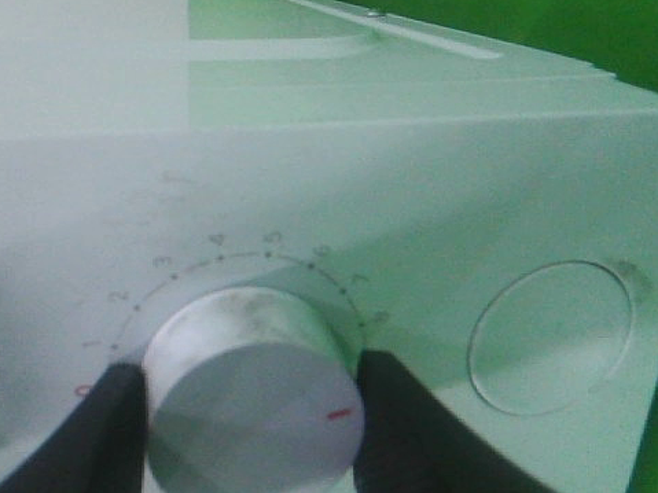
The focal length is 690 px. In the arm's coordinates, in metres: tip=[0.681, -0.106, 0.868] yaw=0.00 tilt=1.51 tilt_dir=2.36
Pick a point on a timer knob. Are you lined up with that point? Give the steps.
Timer knob: at (257, 407)
Spot straight below the gripper: (236, 409)
Offset right in the picture ≈ 0.013 m
Offset up in the picture ≈ -0.001 m
Picture right, in the arm's axes = (cos(yaw), sin(yaw)) = (cos(0.00), sin(0.00)) = (1.000, 0.000)
Picture up, in the arm's axes = (-sin(yaw), cos(yaw)) = (0.000, 1.000)
Move = offset right · picture right + offset up · picture up = 0.013 · (1.000, 0.000) + (-0.001) · (0.000, 1.000) = (0.013, -0.001) m
Goal = tip + move = (0.681, -0.106) + (0.013, -0.001) = (0.694, -0.107) m
Length of the move = √(0.013² + (-0.001)²) = 0.013 m
Lined up (within 0.02 m)? 0.013 < 0.02, so yes
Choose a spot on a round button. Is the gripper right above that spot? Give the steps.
Round button: at (551, 338)
Spot straight below the gripper: (236, 409)
Offset right in the picture ≈ -0.001 m
Offset up in the picture ≈ 0.015 m
Picture right, in the arm's axes = (cos(yaw), sin(yaw)) = (cos(0.00), sin(0.00)) = (1.000, 0.000)
Picture up, in the arm's axes = (-sin(yaw), cos(yaw)) = (0.000, 1.000)
Move = offset right · picture right + offset up · picture up = -0.001 · (1.000, 0.000) + 0.015 · (0.000, 1.000) = (-0.001, 0.015) m
Goal = tip + move = (0.681, -0.106) + (-0.001, 0.015) = (0.680, -0.091) m
Length of the move = √((-0.001)² + 0.015²) = 0.015 m
Lined up (within 0.02 m)? 0.015 < 0.02, so yes
